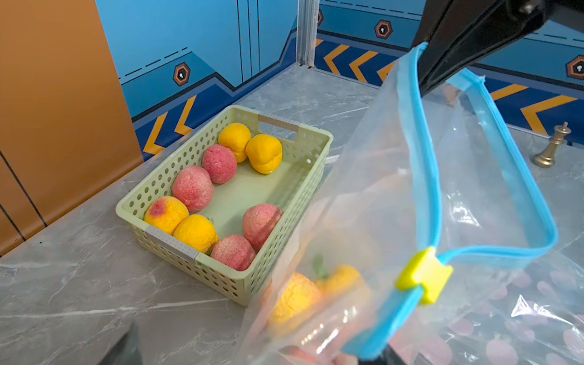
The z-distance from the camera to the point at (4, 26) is 0.356 m.
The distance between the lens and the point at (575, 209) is 0.568 m.
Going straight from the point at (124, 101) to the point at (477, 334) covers 0.610 m.
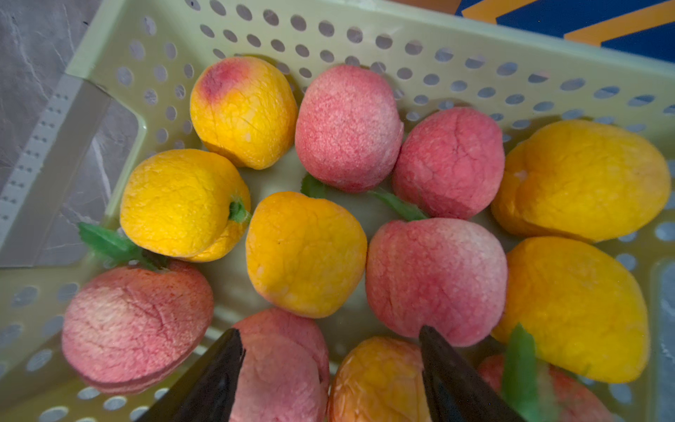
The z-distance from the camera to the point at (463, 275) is 0.099 m.
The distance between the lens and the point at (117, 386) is 0.106 m.
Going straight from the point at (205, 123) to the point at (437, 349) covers 0.146 m.
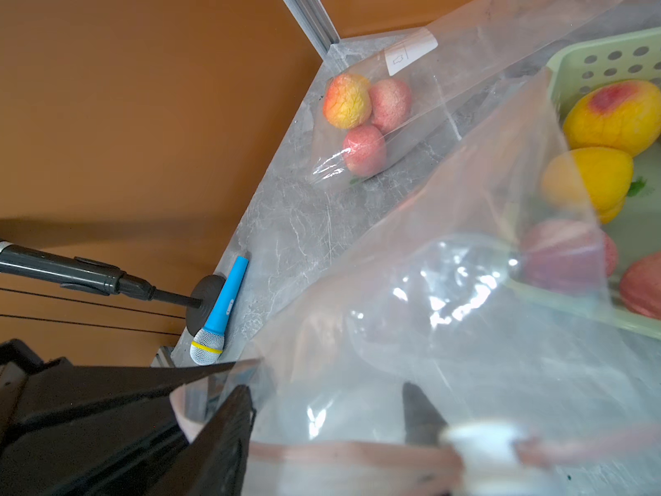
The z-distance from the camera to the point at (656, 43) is 0.218 m.
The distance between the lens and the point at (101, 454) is 0.081 m.
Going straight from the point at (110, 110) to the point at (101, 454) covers 0.493 m.
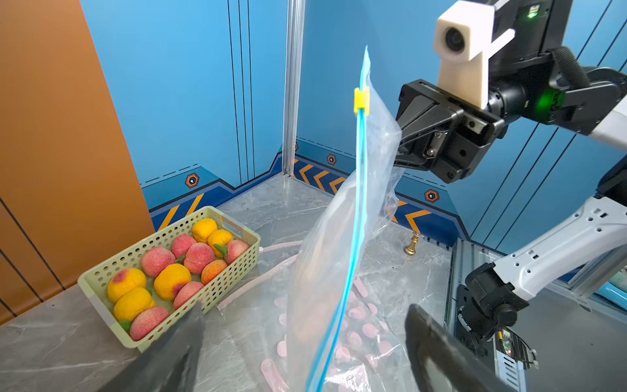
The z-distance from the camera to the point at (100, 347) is 0.397 m.
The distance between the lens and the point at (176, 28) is 0.506 m.
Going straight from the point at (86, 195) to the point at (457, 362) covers 0.662 m.
